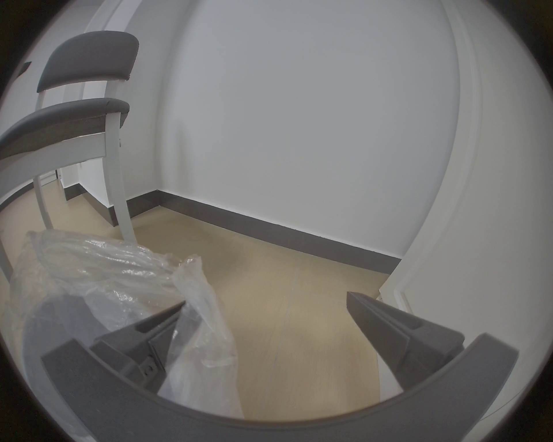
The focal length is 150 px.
<question>Is the gap between the camera and the spot at 270,169 smaller than 400 millimeters?
A) Yes
B) No</question>
<answer>B)</answer>
<question>From the camera's point of view, is the spot at 301,309 more than 300 millimeters away?
A) No
B) Yes</question>
<answer>B)</answer>
<question>How far is the spot at 317,320 from me, looking through this camera?
A) 348 millimeters
B) 161 millimeters
C) 237 millimeters
D) 512 millimeters</question>
<answer>A)</answer>
